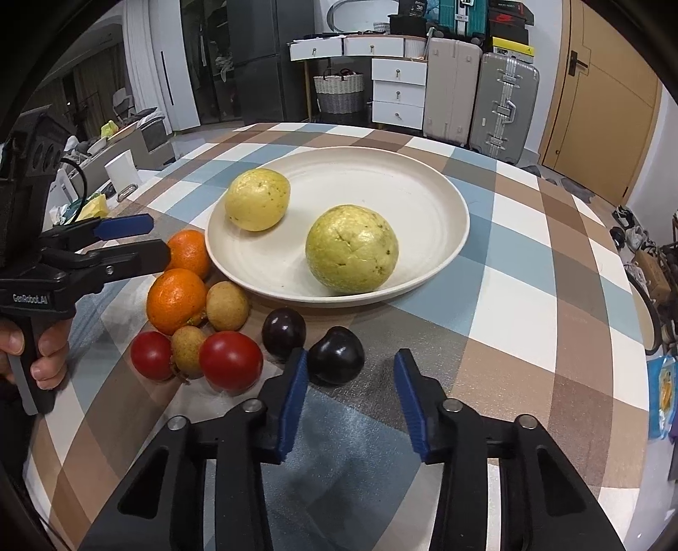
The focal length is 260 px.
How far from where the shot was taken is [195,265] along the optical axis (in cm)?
14.8

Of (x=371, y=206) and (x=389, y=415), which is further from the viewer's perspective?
(x=371, y=206)

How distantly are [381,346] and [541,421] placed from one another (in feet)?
0.35

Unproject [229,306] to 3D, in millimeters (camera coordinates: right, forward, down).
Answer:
(-65, 128, 7)

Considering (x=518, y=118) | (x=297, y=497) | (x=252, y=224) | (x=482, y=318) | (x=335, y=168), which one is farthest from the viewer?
(x=518, y=118)

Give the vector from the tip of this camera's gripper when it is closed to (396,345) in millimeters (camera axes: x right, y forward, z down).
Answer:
(24, 9, -8)

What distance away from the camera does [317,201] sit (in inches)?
8.57

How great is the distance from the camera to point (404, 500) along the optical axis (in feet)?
0.29

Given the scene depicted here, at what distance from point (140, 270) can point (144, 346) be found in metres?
0.04

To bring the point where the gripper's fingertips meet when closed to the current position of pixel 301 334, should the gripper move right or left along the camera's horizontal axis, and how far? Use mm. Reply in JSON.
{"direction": "left", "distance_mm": 26}

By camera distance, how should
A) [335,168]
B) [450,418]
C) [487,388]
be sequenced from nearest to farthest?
[450,418]
[487,388]
[335,168]

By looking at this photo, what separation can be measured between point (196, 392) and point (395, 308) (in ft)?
0.42

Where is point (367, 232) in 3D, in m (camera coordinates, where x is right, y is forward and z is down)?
(0.008, 0.123, -0.029)

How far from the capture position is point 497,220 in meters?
0.21

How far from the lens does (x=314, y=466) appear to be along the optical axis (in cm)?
10.0

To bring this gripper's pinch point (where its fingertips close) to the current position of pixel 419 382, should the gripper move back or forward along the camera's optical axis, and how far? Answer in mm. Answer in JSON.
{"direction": "back", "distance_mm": 39}

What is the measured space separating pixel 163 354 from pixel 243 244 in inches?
4.09

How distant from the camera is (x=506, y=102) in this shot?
3.397 ft

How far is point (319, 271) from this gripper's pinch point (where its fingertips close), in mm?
51

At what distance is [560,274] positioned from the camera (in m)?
0.17

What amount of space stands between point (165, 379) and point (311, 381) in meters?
0.09

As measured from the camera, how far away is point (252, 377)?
11.0cm

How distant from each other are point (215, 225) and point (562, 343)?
265mm

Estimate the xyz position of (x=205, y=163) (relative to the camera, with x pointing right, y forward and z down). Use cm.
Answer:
(-22.4, 31.8, -19.9)

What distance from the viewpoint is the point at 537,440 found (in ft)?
0.17

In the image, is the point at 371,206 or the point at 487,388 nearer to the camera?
the point at 487,388

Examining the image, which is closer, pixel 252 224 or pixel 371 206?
pixel 252 224
